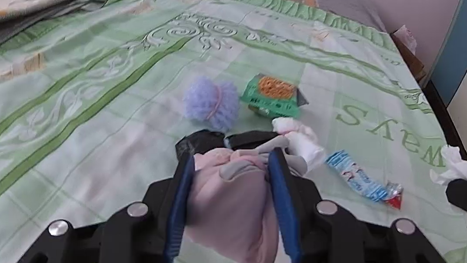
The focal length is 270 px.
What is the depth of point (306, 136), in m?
0.280
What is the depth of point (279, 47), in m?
0.551
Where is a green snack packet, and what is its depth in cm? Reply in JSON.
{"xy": [272, 97], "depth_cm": 33.7}
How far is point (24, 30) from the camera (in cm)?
46.5
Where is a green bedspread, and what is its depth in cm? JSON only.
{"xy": [61, 121], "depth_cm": 28.4}
